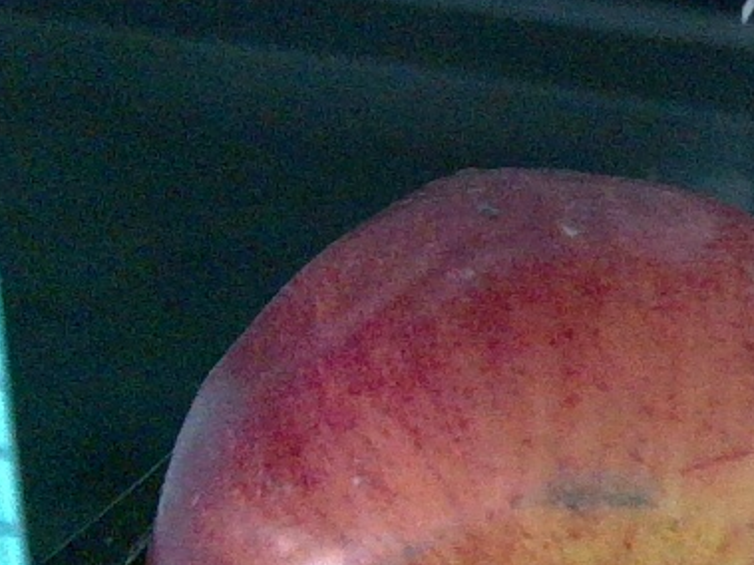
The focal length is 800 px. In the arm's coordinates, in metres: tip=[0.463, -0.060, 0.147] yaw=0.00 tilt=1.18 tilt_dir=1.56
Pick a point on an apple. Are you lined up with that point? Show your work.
Apple: at (564, 460)
Where the gripper would land, going straight down: (540, 449)
Error right in the image ≈ -0.003 m
Error up in the image ≈ -0.020 m
Image right, in the arm's axes = (cos(yaw), sin(yaw)) = (cos(0.00), sin(0.00)) = (1.000, 0.000)
Image up, in the arm's axes = (-sin(yaw), cos(yaw)) = (0.000, 1.000)
Move = error right * image right + error up * image up = -0.003 * (1.000, 0.000) + (-0.020) * (0.000, 1.000) = (-0.003, -0.020) m
New position = tip + move = (0.463, -0.060) + (-0.003, -0.020) = (0.460, -0.080) m
Distance to move = sqrt((-0.003)^2 + (-0.020)^2) = 0.02022 m
Lined up (within 0.02 m)? 0.02022 >= 0.02, so no
